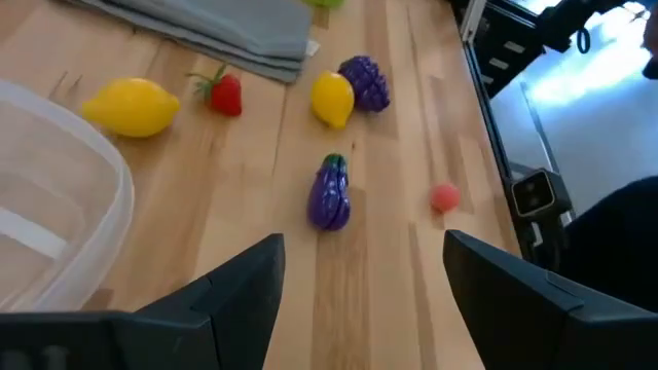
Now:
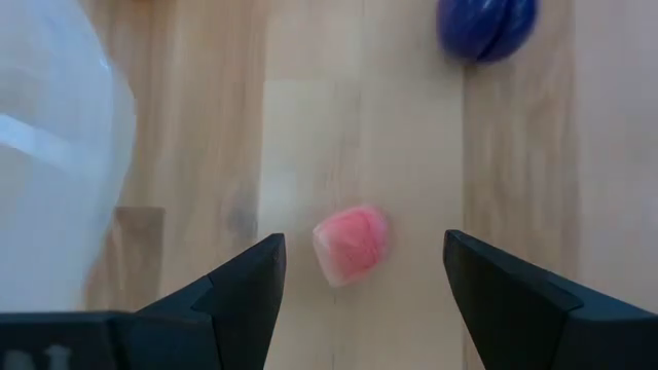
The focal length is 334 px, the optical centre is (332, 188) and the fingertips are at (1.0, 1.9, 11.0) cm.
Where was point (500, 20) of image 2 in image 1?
[336, 209]
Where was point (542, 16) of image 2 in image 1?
[354, 212]
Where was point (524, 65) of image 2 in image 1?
[346, 235]
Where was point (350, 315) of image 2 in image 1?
out of view
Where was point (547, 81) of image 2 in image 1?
[355, 244]
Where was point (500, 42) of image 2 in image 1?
[335, 221]
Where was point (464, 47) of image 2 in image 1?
[318, 220]
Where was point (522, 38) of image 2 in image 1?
[344, 222]
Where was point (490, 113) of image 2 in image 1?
[329, 258]
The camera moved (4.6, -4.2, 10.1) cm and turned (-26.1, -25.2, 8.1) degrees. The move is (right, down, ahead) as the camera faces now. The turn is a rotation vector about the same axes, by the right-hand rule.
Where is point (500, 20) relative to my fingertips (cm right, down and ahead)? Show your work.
Same point in image 1: (336, 209)
Lens distortion: small, but the point shifts too little to triangulate reliably
Depth ≈ 11.4 cm
Right of the camera = (x − centre x) × depth / focal length = (500 − 332) × 11.4 / 334 = 5.7 cm
Down from the camera = (y − centre y) × depth / focal length = (20 − 188) × 11.4 / 334 = -5.7 cm
From the fingertips = (right, down, depth) − fingertips = (5.7, -5.7, 11.4) − (1.0, 1.9, 11.0) = (4.7, -7.6, 0.4) cm
Between the fingers? no
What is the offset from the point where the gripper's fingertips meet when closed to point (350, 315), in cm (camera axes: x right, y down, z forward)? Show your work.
Same point in image 1: out of view, so can't triangulate
Depth ≈ 13.9 cm
Right of the camera = (x − centre x) × depth / focal length = (350 − 332) × 13.9 / 334 = 0.7 cm
Down from the camera = (y − centre y) × depth / focal length = (315 − 188) × 13.9 / 334 = 5.3 cm
From the fingertips = (right, down, depth) − fingertips = (0.7, 5.3, 13.9) − (1.0, 1.9, 11.0) = (-0.3, 3.4, 2.9) cm
Between the fingers? no
